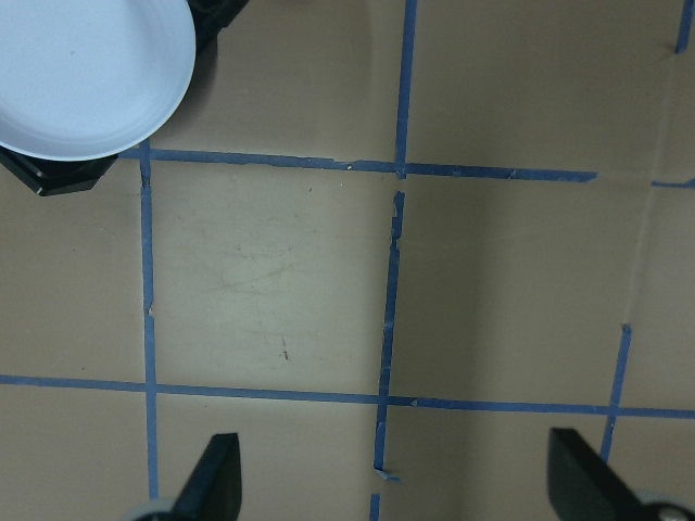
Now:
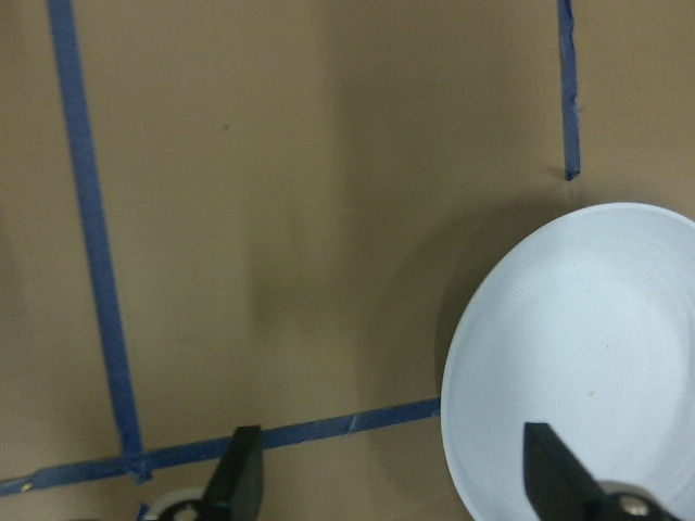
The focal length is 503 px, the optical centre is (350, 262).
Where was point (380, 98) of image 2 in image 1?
out of view
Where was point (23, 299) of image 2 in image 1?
[370, 71]
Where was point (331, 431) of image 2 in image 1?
[501, 175]
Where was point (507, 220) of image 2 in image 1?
[630, 72]
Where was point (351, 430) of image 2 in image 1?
[512, 177]
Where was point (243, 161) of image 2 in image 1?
[487, 15]
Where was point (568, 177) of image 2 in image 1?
[676, 51]
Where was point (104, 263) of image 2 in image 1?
[409, 60]
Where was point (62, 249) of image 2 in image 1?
[392, 49]
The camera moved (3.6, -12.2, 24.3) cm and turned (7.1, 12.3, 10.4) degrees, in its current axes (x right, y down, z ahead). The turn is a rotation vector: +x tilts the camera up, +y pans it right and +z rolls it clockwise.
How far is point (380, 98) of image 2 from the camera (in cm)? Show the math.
In image 1: out of view, so can't triangulate
Depth by eye ≈ 24.7 cm
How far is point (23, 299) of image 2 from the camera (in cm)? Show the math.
In image 1: (370, 71)
Lens distortion: small
Without the rotation = (370, 71) rotated by (-7.1, -12.3, -10.4) degrees = (234, 145)
Disparity in x = 234 - 23 = 211 px
Pixels from centre = 234 - 350 = -116 px
Depth = (focal length · move right - pixels from centre · move ahead) / disparity = (503 · 3.6 - (-116) · 24.3) / 211 = (1810.8 - (-2818.8)) / 211 = 4629.6 / 211 = 21.9 cm
